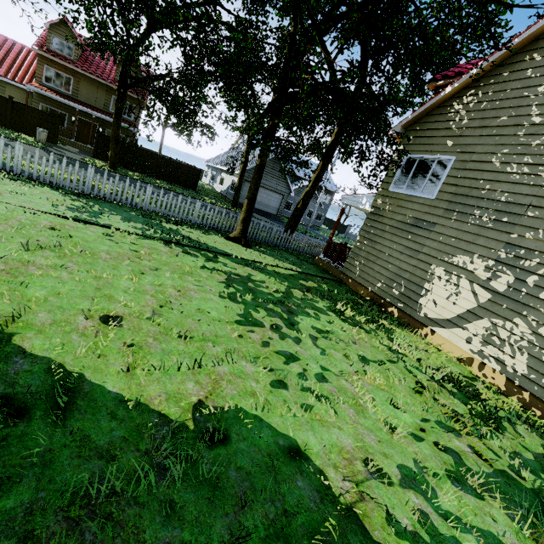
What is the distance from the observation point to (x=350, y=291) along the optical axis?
35.6ft

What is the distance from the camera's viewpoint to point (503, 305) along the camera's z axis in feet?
22.6

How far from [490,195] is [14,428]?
10.4 m

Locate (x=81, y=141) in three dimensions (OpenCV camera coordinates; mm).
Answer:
(-18098, -12374, 25797)

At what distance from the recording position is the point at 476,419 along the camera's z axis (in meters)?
4.93

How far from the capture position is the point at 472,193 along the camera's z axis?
8016 mm

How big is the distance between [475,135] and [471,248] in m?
3.54

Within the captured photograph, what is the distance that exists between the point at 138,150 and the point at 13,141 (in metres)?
8.80

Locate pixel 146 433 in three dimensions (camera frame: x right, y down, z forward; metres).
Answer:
(-1.14, 1.46, 2.47)

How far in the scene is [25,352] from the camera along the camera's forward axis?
283 centimetres

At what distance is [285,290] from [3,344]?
5985 millimetres

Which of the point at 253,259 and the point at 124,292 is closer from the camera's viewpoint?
the point at 124,292

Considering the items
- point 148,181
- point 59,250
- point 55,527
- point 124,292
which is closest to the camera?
point 55,527

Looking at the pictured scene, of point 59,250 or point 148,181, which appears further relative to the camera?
point 148,181

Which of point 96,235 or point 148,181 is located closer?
point 96,235

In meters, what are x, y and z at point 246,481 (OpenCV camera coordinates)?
(-0.23, 1.87, 2.42)

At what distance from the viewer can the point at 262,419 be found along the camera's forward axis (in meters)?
3.15

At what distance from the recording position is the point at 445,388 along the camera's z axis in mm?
5582

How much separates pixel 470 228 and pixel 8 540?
33.0ft

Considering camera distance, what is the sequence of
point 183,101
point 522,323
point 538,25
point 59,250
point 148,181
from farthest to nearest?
point 148,181, point 183,101, point 538,25, point 522,323, point 59,250

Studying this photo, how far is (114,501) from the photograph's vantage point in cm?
195

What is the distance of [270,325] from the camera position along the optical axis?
5.44 meters

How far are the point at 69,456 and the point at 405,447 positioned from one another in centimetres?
373
